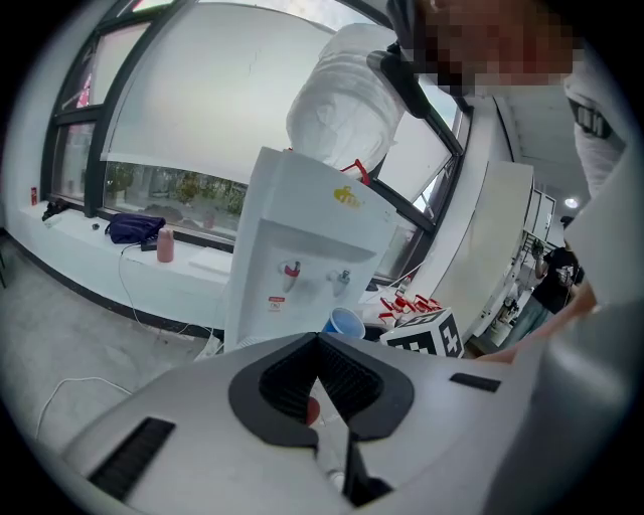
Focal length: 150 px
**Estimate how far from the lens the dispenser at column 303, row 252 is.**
28.1 centimetres

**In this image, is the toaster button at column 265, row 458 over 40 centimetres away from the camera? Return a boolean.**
not visible

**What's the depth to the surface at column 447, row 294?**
97.7 centimetres

